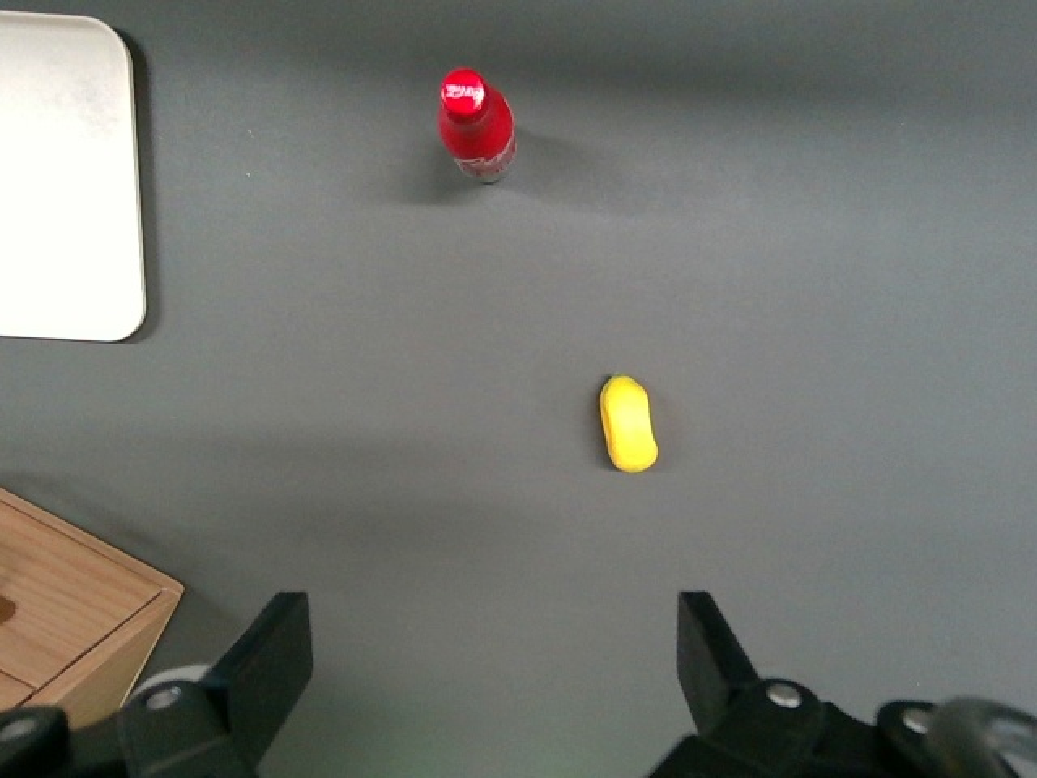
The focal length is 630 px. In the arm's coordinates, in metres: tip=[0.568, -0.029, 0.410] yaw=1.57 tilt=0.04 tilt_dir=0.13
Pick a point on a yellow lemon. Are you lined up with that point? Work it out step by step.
Yellow lemon: at (627, 423)
Where the gripper would land: (515, 373)
Gap right in the picture ≈ 0.095 m
Gap up in the picture ≈ -0.039 m
Picture right, in the arm's axes = (cos(yaw), sin(yaw)) = (cos(1.57), sin(1.57)) = (0.001, 1.000)
Picture up, in the arm's axes = (-sin(yaw), cos(yaw)) = (-1.000, 0.001)
Move = gap right × picture right + gap up × picture up = 0.095 × (0.001, 1.000) + (-0.039) × (-1.000, 0.001) = (0.039, 0.095) m
Target = tip + move = (0.568, -0.029) + (0.039, 0.095) = (0.607, 0.066) m
Distance to move = √(0.039² + 0.095²) = 0.103 m
Lined up (within 0.02 m)? 0.103 ≥ 0.02, so no
